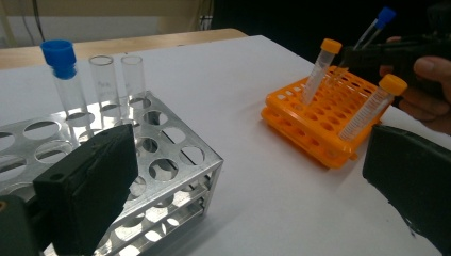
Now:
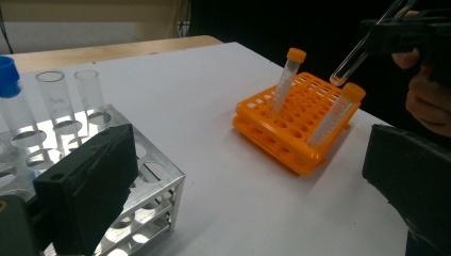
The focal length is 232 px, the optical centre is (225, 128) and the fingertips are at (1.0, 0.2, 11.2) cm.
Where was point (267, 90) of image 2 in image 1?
[297, 82]
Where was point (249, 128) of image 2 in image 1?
[278, 120]
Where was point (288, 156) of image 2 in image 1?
[318, 149]
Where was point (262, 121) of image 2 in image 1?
[292, 112]
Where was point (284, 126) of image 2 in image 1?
[315, 118]
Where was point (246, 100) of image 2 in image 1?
[276, 92]
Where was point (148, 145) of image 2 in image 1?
[187, 130]
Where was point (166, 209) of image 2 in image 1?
[200, 194]
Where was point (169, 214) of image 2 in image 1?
[203, 199]
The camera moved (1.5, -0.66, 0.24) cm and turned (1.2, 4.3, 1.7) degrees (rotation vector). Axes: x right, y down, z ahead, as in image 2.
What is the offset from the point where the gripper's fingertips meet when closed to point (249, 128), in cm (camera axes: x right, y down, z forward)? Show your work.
Same point in image 1: (278, 120)
Lens distortion: small
With the camera's turn undone = (278, 120) rotated by (-1.2, -4.3, -1.7) degrees = (260, 124)
Shift in x = 260 - 249 = 11 px
Pixels from centre = 260 - 225 = 35 px
Depth = (focal length × move right - pixels from centre × move ahead) / shift = (232 × 1.5 - 35 × 0.24) / 11 = (348 - 8.4) / 11 = 339.6 / 11 = 30.9 cm
Right of the camera = (x - centre x) × depth / focal length = (249 - 225) × 30.9 / 232 = 3.2 cm
Down from the camera = (y - centre y) × depth / focal length = (128 - 128) × 30.9 / 232 = 0.0 cm
From the fingertips = (right, down, depth) - fingertips = (3.2, 0.0, 30.9) - (1.0, 0.2, 11.2) = (2.2, -0.2, 19.7) cm
Between the fingers? no
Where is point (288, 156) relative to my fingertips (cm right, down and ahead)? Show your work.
Same point in image 1: (318, 149)
Lens distortion: small
With the camera's turn undone = (318, 149) rotated by (-1.2, -4.3, -1.7) degrees = (299, 151)
Shift in x = 299 - 288 = 11 px
Pixels from centre = 299 - 225 = 74 px
Depth = (focal length × move right - pixels from centre × move ahead) / shift = (232 × 1.5 - 74 × 0.24) / 11 = (348 - 17.76) / 11 = 330.24 / 11 = 30.0 cm
Right of the camera = (x - centre x) × depth / focal length = (288 - 225) × 30.0 / 232 = 8.1 cm
Down from the camera = (y - centre y) × depth / focal length = (156 - 128) × 30.0 / 232 = 3.6 cm
From the fingertips = (right, down, depth) - fingertips = (8.1, 3.6, 30.0) - (1.0, 0.2, 11.2) = (7.1, 3.4, 18.8) cm
Between the fingers? no
